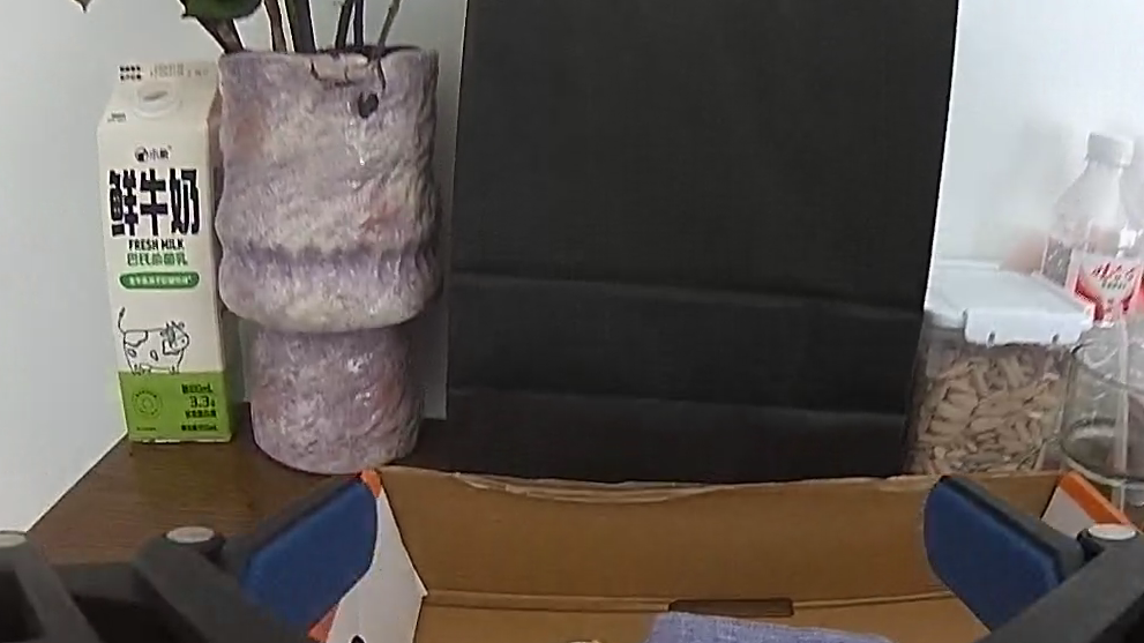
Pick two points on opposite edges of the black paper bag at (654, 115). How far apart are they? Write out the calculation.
Physical size ≈ 24.8 cm
Edges: (461, 98), (944, 141)
Size in the image = √((944 - 461)² + (141 - 98)²) = 485 px
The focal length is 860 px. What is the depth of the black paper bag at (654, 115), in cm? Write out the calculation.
Depth = focal length · physical size / size in the image = 860 · 24.8 / 485 = 44.0 cm
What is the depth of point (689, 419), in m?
0.467
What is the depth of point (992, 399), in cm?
47.4
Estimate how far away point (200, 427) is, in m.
0.482
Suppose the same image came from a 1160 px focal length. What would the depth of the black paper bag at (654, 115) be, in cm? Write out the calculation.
Depth = focal length · physical size / size in the image = 1160 · 24.8 / 485 = 59.3 cm
